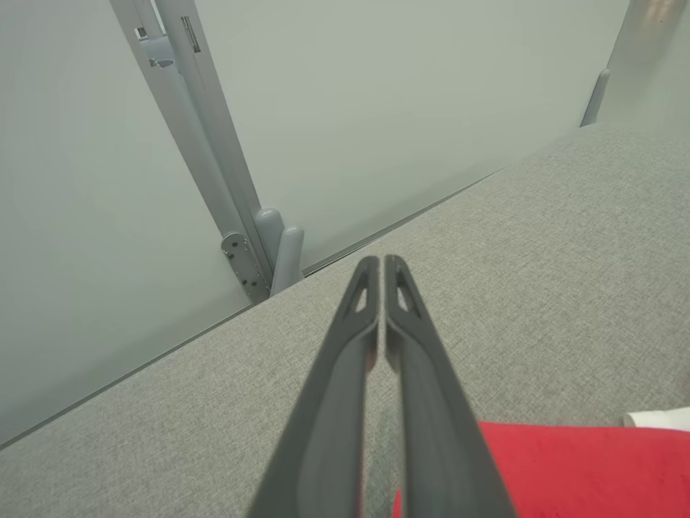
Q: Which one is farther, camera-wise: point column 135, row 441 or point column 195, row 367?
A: point column 195, row 367
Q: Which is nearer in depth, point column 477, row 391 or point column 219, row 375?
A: point column 477, row 391
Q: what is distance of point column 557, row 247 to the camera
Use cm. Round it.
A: 26
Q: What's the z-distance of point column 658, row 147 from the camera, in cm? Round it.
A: 36
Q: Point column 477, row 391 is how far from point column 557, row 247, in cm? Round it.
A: 14
